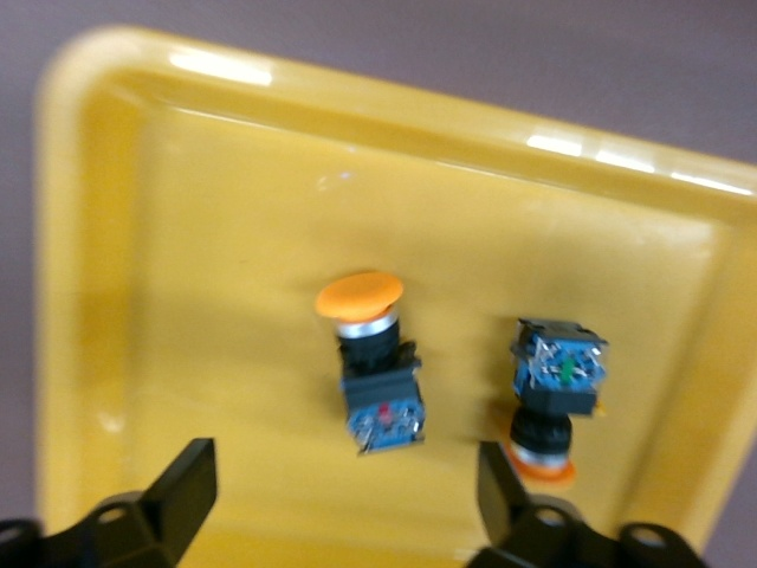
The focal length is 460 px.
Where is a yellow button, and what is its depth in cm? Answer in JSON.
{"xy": [358, 296], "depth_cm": 20.0}
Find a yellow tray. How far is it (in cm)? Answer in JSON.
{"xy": [219, 180], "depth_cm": 20.6}
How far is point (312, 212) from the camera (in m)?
0.21
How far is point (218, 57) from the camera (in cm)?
16.5
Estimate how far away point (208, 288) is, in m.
0.22
